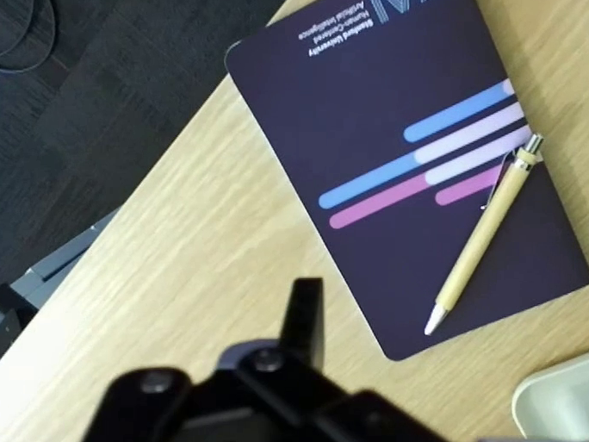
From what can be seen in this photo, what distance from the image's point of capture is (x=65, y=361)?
1.503 feet

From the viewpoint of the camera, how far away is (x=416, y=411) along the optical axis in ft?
1.391

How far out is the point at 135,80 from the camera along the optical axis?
4.065 feet

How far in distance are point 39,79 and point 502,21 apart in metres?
1.125

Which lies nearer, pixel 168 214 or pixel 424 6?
pixel 424 6

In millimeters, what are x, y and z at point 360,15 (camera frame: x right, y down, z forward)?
(35, -108, 331)

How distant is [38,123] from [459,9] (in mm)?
1147

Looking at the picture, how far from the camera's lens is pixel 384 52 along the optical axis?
13.19 inches

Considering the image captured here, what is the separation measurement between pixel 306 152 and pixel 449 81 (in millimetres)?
89

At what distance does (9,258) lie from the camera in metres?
1.438

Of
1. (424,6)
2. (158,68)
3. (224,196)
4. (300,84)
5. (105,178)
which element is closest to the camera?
(424,6)

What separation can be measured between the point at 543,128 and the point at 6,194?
1.262 meters

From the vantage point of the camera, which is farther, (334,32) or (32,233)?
(32,233)

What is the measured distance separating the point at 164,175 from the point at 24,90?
1.015m

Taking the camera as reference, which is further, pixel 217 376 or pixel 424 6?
pixel 424 6

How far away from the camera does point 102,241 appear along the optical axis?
420mm

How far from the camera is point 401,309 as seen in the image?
1.265 ft

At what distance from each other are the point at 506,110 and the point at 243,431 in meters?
0.269

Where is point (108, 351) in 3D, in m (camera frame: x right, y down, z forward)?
(-0.124, 0.089, 0.449)

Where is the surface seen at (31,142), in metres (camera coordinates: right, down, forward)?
(-0.509, -0.154, 1.327)

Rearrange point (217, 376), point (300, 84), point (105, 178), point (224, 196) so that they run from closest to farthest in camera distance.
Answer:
point (217, 376) → point (300, 84) → point (224, 196) → point (105, 178)

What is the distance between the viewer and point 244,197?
392 mm

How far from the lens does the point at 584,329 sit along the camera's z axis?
0.381 m
